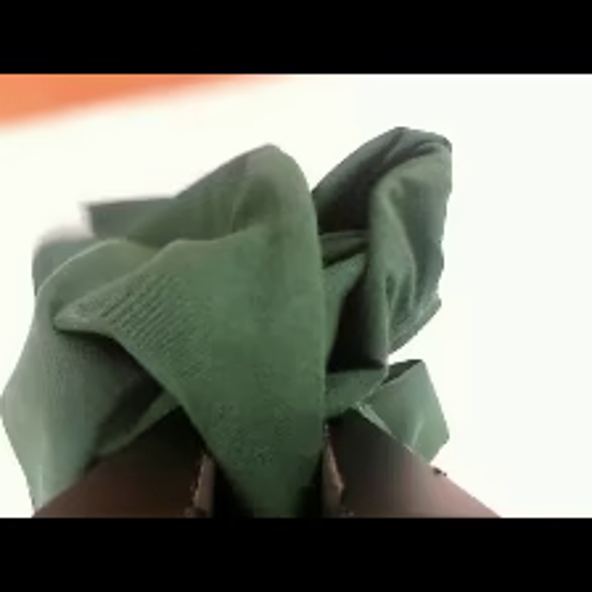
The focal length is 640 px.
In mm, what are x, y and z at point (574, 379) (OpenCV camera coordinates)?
(222, 54, 471)

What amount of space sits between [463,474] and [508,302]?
0.428 ft

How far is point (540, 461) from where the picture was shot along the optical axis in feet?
1.512

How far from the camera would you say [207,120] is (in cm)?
47.6

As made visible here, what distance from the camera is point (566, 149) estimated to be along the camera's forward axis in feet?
1.592

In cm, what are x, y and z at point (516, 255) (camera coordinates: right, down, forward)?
(18.1, -3.9, 47.8)

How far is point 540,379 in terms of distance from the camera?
0.468 m

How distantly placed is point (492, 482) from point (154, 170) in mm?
337

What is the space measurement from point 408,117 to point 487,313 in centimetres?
16.1

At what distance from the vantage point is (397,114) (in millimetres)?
489

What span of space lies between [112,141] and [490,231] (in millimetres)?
291

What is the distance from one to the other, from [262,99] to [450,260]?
0.188 metres

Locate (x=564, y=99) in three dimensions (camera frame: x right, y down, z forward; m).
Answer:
(0.221, -0.159, 0.488)

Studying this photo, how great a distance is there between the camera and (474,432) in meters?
0.459

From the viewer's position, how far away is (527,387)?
0.467 metres

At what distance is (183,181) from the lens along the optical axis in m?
0.476

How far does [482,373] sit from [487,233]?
10.5cm

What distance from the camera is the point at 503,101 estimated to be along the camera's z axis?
487 millimetres
